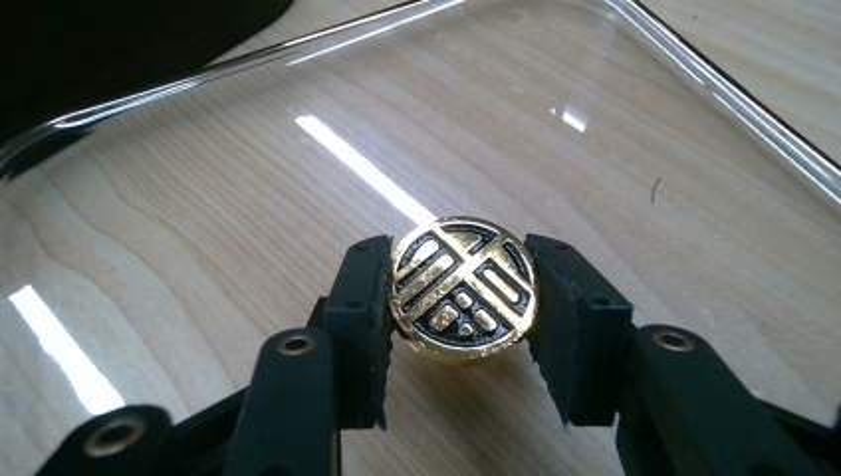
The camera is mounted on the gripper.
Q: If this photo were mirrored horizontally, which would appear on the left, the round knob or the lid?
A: the lid
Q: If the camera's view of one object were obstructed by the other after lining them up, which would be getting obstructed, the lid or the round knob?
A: the lid
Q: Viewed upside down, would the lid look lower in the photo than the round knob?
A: yes
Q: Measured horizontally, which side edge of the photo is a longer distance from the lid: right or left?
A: left
